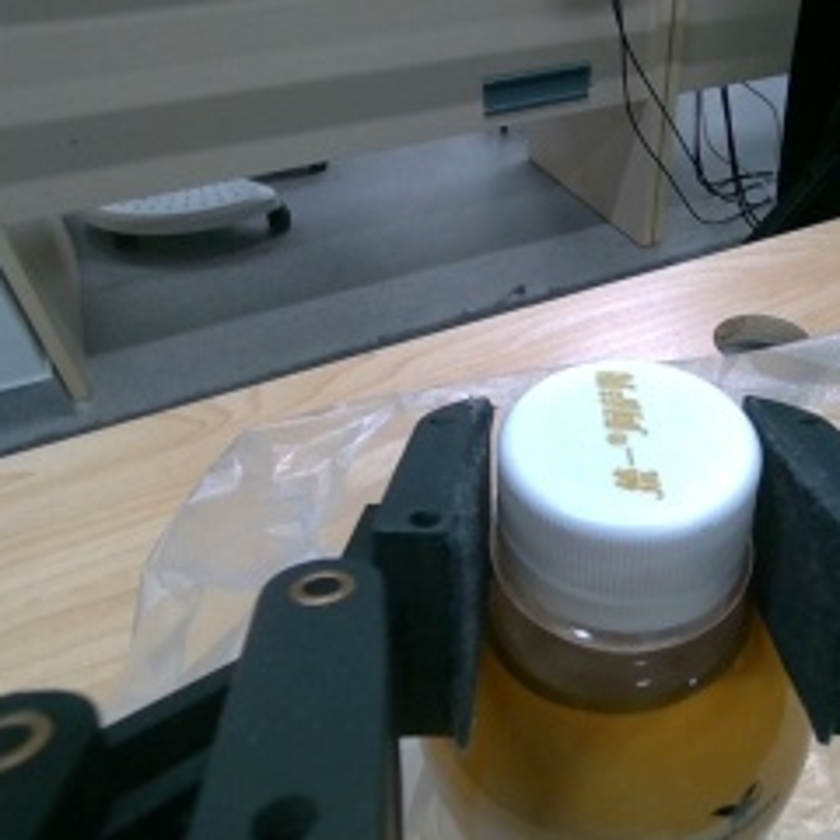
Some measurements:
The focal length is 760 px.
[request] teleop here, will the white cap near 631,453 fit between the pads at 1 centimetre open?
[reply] no
